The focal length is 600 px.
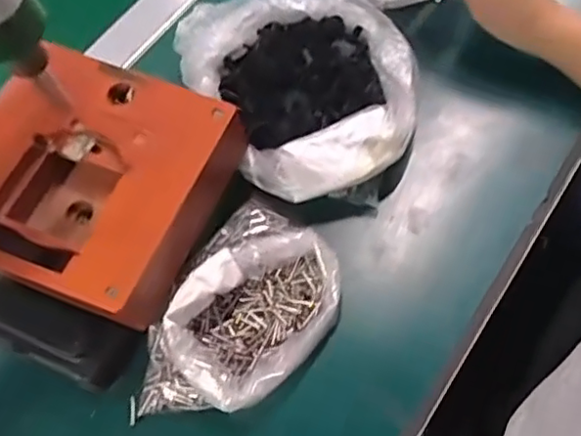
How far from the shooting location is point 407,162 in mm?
447

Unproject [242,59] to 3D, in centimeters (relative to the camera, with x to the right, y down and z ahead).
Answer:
(-3.5, -12.1, 48.0)

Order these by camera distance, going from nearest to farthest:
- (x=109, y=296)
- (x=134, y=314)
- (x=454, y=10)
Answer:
(x=109, y=296) → (x=134, y=314) → (x=454, y=10)

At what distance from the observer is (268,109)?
451 millimetres

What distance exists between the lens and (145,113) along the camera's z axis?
41.1cm

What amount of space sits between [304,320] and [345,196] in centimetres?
9.4

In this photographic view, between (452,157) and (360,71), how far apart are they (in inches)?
3.87

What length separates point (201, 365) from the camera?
0.373 m

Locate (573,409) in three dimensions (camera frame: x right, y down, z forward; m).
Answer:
(0.160, 0.109, 0.316)

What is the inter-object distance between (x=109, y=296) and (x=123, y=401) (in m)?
0.092

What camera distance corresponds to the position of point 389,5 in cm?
51.4

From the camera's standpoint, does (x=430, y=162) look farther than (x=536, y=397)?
Yes

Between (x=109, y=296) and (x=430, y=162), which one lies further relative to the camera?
(x=430, y=162)

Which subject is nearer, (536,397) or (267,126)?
(536,397)

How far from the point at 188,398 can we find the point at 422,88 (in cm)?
29.0

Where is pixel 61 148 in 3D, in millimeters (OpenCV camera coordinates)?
(-144, -44, 419)

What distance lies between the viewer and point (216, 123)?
0.404 meters

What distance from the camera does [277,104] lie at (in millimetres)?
455

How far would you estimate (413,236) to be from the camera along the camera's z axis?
43.2 centimetres

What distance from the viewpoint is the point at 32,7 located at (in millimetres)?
313

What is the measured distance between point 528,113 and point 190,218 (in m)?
0.269

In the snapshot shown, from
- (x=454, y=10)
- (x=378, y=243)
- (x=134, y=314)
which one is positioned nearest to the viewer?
(x=134, y=314)

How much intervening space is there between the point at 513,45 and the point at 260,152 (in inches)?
8.18
